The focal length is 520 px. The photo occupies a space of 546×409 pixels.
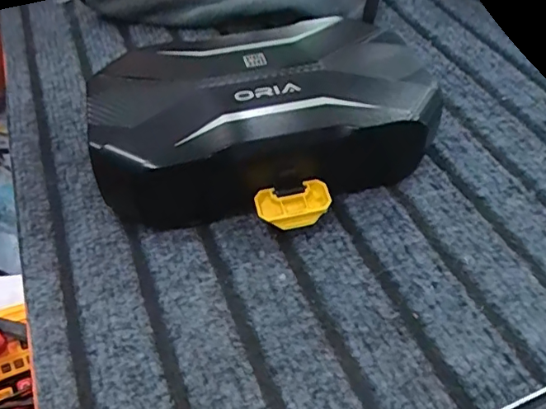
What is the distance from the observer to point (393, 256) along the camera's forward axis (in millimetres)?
258

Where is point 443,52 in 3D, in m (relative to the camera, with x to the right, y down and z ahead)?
(0.124, -0.111, 0.380)

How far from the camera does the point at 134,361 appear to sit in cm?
22.4

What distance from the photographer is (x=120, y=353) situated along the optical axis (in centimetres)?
22.7

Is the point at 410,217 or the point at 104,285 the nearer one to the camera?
the point at 104,285

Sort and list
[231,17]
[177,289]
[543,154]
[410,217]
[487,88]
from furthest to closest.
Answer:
1. [231,17]
2. [487,88]
3. [543,154]
4. [410,217]
5. [177,289]

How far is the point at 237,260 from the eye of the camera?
0.848 feet

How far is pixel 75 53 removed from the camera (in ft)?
1.266

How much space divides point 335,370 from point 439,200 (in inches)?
4.49

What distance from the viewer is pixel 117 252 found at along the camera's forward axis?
0.262 meters

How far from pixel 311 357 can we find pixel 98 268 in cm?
11.2

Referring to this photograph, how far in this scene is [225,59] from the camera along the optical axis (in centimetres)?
28.3

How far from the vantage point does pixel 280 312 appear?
0.785 feet

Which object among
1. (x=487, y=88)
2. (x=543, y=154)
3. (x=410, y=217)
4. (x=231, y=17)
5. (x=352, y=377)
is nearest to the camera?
(x=352, y=377)

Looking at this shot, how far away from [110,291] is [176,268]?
0.032 metres

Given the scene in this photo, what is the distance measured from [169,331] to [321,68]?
158mm

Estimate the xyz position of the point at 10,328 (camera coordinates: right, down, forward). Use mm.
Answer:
(-160, 76, 319)

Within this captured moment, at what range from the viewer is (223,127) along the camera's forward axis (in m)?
0.253

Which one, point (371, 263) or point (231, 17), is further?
point (231, 17)

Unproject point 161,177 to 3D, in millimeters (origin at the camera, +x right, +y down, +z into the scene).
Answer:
(-53, -13, 246)

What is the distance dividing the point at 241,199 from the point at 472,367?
13.3cm

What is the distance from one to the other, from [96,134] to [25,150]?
8.7 centimetres
